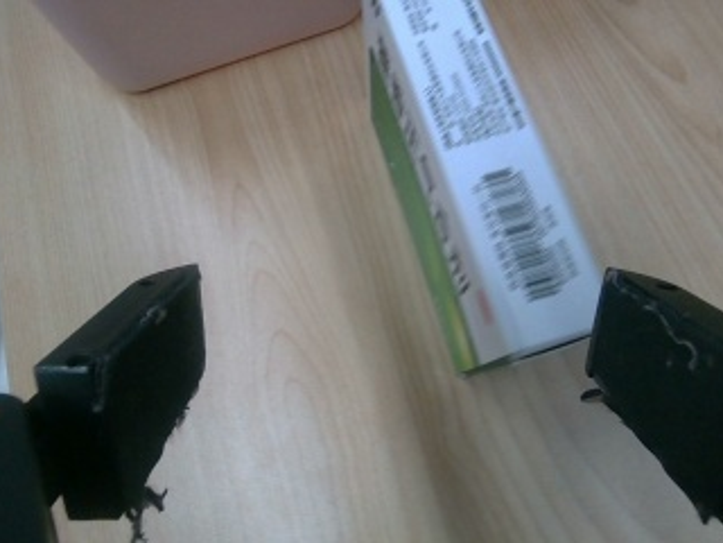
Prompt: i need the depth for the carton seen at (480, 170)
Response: 13.7 centimeters

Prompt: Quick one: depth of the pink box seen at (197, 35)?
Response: 22.9 centimeters

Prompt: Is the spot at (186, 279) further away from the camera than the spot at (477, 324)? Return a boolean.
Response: false

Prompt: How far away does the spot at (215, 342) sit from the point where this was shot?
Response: 22.0 centimeters

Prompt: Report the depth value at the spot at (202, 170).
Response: 24.2 centimeters

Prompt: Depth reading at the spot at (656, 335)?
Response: 7.8 centimeters

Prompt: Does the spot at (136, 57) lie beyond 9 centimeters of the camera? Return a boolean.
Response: true

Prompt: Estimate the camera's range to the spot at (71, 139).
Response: 25.0 centimeters

